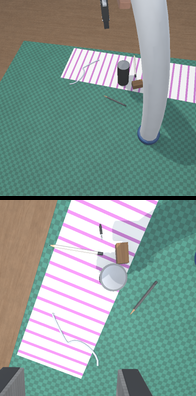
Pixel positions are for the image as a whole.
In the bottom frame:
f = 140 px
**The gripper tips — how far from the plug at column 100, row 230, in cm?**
~37.4 centimeters

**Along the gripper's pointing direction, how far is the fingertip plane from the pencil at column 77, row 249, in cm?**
~32.9 centimeters

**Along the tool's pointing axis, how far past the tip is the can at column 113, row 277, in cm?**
~19.9 centimeters

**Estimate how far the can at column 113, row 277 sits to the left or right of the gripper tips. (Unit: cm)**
5.1 centimeters right

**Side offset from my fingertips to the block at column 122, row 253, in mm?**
87 millimeters right

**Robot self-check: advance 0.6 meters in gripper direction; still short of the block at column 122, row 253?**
Nope

